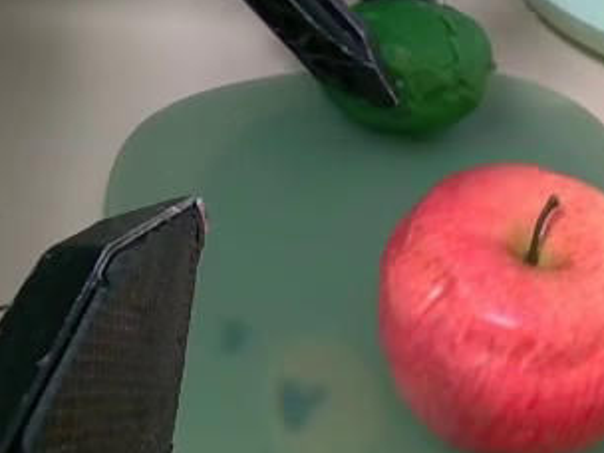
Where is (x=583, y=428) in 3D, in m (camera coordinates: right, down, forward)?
(0.069, 0.049, 0.188)

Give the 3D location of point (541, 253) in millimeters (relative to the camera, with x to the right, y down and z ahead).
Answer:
(61, 7, 195)

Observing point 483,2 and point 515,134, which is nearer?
point 515,134

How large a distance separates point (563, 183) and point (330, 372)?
88 mm

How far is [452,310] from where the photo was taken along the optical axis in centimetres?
18.4

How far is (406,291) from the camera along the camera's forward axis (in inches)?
7.62

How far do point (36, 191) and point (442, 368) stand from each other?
0.169m

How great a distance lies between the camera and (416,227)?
200 mm

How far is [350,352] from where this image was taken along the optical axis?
24.4cm

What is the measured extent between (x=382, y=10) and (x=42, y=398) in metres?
0.243

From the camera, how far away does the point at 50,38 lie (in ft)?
1.156

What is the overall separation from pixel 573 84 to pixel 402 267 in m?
0.194

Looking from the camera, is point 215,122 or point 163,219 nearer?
point 163,219

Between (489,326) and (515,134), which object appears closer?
(489,326)

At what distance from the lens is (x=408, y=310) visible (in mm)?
193

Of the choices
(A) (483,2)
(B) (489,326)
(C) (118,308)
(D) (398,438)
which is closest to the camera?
(C) (118,308)

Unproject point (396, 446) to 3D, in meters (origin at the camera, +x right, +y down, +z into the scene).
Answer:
(0.027, 0.061, 0.222)

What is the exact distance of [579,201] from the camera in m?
0.204

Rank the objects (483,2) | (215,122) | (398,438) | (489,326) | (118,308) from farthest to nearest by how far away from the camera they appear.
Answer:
(483,2) → (215,122) → (398,438) → (489,326) → (118,308)

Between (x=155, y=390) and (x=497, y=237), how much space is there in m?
0.128

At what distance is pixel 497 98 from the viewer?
1.090 ft

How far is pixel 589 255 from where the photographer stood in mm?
190
